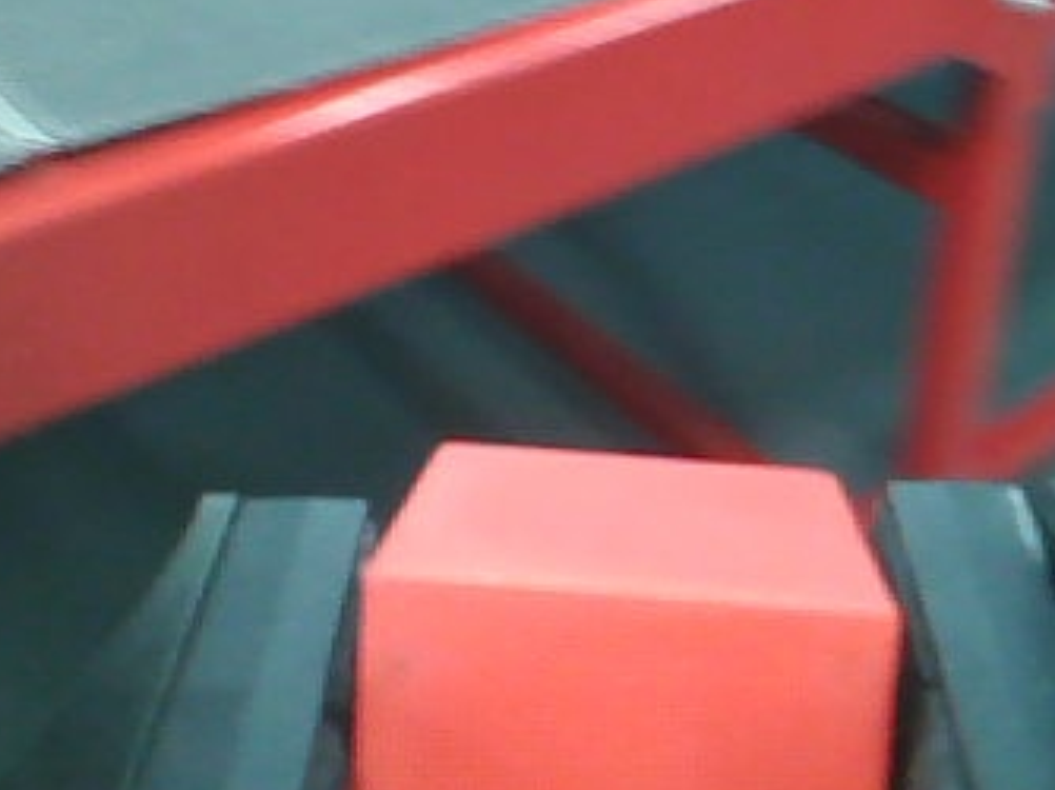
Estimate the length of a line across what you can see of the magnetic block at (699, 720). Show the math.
True span ≈ 3.4 cm
Edges: (356, 708), (893, 728)
Span in pixels = √((893 - 356)² + (728 - 708)²) = 537 px
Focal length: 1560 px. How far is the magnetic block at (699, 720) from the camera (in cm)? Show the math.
Distance from the camera = focal length · true span / span in pixels = 1560 · 3.4 / 537 = 9.9 cm
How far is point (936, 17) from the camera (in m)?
0.933
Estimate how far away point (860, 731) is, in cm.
9.8
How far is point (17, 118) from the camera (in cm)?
69.8
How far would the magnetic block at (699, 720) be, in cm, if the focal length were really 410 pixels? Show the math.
Distance from the camera = focal length · true span / span in pixels = 410 · 3.4 / 537 = 2.6 cm
